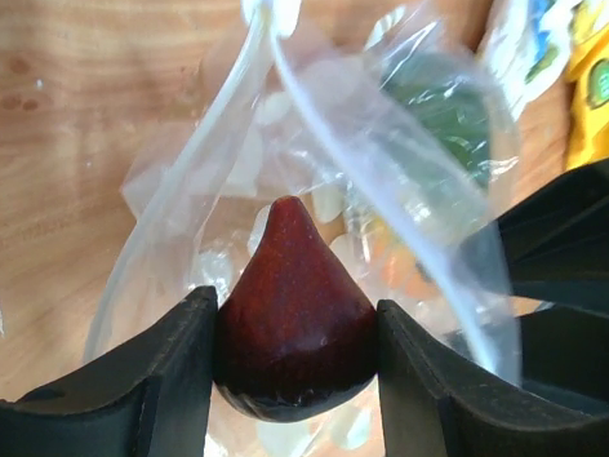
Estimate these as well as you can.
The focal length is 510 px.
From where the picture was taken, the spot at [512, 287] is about 7.1 in away.
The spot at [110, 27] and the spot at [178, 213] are 2.7 in apart.
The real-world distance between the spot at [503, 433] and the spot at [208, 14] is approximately 7.0 in.
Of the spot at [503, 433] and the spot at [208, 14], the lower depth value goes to the spot at [503, 433].
